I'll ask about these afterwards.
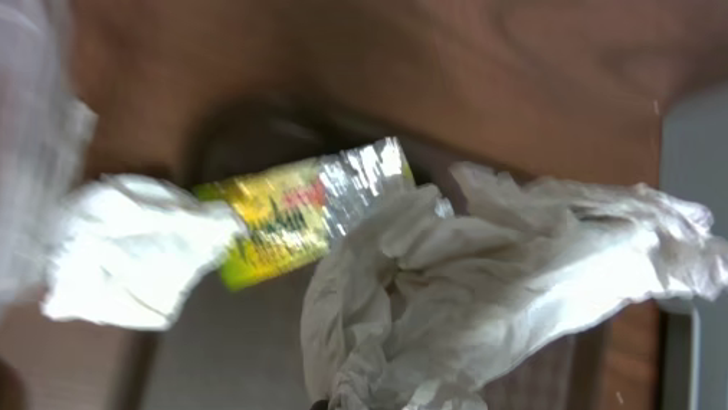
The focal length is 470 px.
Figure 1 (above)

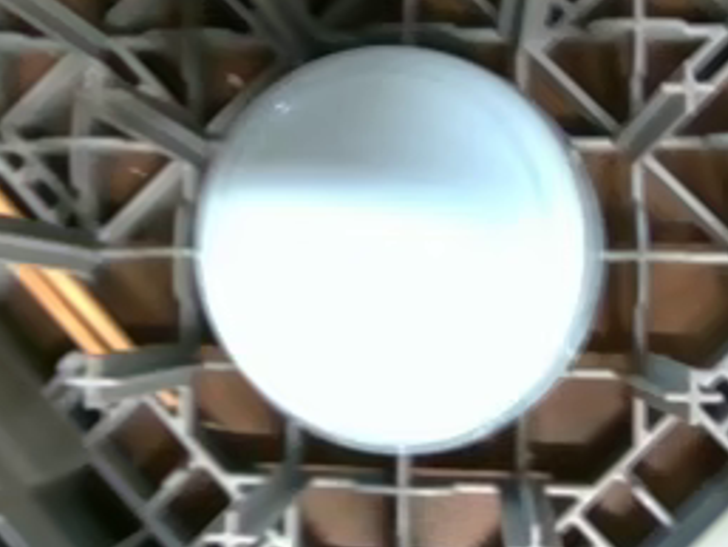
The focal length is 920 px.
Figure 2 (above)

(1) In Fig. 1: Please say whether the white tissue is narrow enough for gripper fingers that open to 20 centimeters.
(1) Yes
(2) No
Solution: 1
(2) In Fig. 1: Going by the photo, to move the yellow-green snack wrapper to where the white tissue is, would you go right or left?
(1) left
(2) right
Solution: 1
